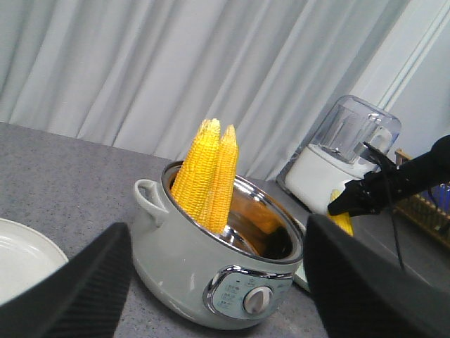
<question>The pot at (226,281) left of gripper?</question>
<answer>No.</answer>
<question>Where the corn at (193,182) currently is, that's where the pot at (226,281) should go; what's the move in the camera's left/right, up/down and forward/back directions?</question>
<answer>Left by 1.7 inches, up by 4.3 inches, forward by 2.3 inches.</answer>
